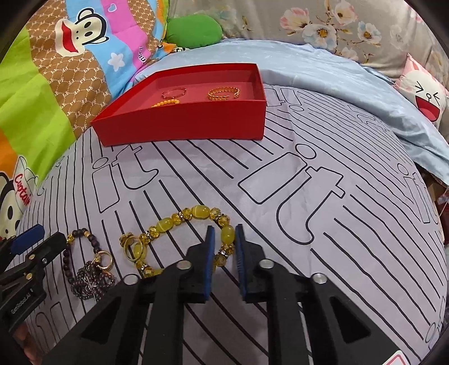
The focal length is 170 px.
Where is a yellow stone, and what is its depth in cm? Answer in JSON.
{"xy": [200, 212], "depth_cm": 13.5}
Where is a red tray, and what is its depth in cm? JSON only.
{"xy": [130, 119], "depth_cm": 18.0}
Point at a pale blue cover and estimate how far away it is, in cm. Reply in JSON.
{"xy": [306, 67], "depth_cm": 36.0}
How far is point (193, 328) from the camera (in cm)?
8.5
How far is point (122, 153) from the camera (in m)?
0.203
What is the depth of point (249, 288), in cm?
6.7
